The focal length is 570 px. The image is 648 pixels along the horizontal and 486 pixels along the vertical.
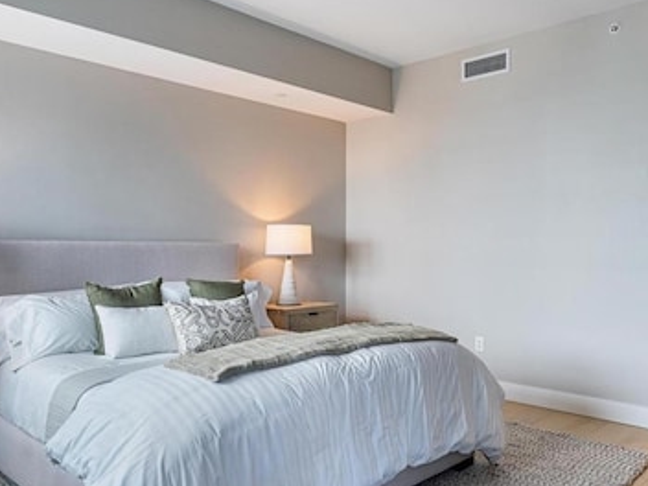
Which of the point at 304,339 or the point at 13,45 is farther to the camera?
the point at 13,45

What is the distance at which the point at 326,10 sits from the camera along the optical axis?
405cm

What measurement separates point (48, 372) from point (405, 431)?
1711 mm

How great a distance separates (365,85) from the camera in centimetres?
509

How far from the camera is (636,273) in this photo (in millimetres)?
3849

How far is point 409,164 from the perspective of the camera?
523 cm

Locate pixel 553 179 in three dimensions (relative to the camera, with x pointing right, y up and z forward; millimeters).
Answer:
(1743, 480, 4278)

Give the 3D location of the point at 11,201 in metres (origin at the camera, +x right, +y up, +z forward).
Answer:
(-1.93, 0.26, 3.61)

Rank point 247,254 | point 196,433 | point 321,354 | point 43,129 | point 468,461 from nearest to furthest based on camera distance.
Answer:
point 196,433
point 321,354
point 468,461
point 43,129
point 247,254

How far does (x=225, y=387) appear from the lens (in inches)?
84.2

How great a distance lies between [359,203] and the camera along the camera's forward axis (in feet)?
18.6

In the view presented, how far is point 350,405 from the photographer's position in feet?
7.69

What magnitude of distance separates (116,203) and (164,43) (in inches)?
45.8

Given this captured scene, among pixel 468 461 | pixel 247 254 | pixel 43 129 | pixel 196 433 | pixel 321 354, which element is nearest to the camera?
pixel 196 433

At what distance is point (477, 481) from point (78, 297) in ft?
8.10

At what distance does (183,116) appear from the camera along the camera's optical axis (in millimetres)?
4481

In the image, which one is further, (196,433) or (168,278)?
(168,278)

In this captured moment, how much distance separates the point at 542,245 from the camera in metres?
4.33

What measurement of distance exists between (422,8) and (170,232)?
2.47 metres

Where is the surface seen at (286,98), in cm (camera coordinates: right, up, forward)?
(-32, 123, 488)

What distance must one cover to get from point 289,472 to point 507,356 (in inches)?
116

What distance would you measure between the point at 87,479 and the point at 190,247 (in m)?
2.50
